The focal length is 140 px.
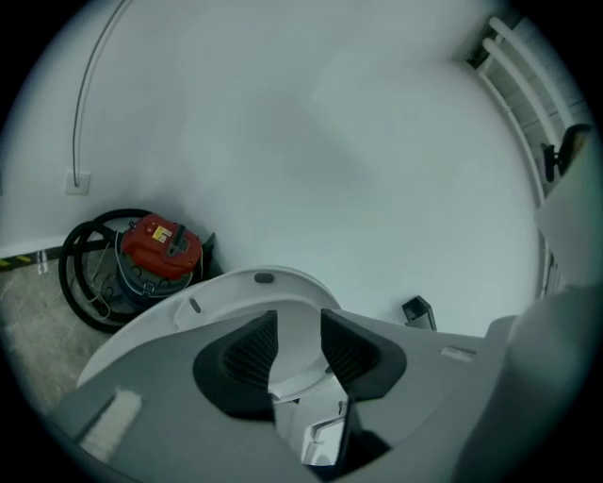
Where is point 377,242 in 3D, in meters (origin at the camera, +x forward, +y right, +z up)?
(0.560, 0.319, -0.008)

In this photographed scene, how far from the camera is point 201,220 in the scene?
692 mm

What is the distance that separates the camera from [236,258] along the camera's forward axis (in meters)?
0.672

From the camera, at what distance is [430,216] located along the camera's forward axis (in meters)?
0.505

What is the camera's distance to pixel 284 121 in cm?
56.2

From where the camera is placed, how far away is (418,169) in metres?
0.490

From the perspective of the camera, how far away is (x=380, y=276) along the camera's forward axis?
0.571 m

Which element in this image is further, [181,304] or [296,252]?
[296,252]

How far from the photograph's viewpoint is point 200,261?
0.536 m

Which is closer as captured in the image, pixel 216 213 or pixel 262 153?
pixel 262 153

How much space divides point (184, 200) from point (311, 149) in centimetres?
71.3

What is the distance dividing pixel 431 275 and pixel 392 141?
65.1cm

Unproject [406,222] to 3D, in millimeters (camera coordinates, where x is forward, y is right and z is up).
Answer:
(528, 450, 82)

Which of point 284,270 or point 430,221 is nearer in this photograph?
point 284,270

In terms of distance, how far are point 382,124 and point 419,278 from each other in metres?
0.736

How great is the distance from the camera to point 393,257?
553mm

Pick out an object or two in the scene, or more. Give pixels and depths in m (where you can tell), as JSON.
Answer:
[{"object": "single vacuum", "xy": [159, 246]}, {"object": "wall", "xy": [330, 141], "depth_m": 0.544}]

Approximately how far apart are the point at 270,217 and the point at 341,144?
451mm
